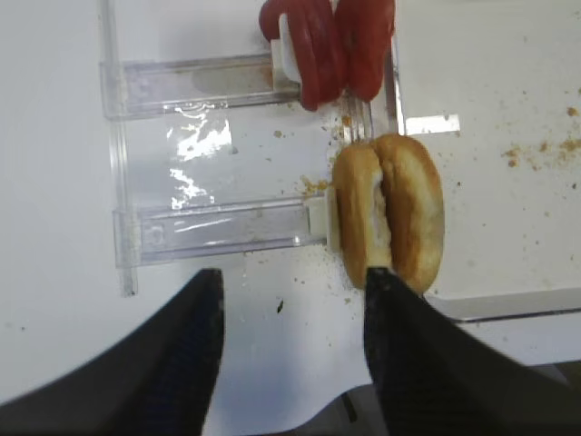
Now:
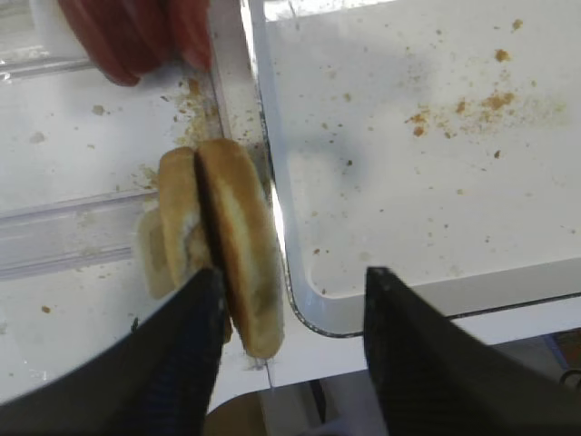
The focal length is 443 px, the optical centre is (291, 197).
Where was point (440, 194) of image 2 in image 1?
[532, 214]
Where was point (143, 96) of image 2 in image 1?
[309, 127]
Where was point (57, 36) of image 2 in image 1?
[288, 68]
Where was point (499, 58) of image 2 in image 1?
[570, 114]
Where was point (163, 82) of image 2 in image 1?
[324, 117]
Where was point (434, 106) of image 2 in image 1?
[523, 145]
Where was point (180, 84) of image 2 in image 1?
[335, 119]
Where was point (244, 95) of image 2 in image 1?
[381, 130]
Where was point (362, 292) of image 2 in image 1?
[469, 294]
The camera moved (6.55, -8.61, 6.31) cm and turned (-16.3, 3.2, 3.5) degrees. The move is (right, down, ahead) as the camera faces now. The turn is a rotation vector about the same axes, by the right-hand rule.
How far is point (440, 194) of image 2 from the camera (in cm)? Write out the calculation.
Same point in image 1: (532, 214)
Lens distortion: small
With the camera's turn undone = (532, 214) rotated by (16.3, -3.2, -3.5) degrees = (505, 73)
Disparity in y = 73 - 194 = -121 px
Pixels from centre = 73 - 197 = -124 px
Depth = (focal length * move down - pixels from centre * move ahead) / disparity = (443 * (-8.61) - (-124) * 6.31) / (-121) = (-3814.23 - (-782.44)) / (-121) = -3031.79 / (-121) = 25.1 cm
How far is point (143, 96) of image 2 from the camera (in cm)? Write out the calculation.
Same point in image 1: (309, 127)
Lens distortion: small
With the camera's turn undone = (309, 127) rotated by (16.3, -3.2, -3.5) degrees = (276, -12)
Disparity in x = 276 - 143 = 133 px
Pixels from centre = 276 - 291 = -15 px
Depth = (focal length * move right - pixels from centre * move ahead) / disparity = (443 * 6.55 - (-15) * 6.31) / 133 = (2901.65 - (-94.65)) / 133 = 2996.3 / 133 = 22.5 cm
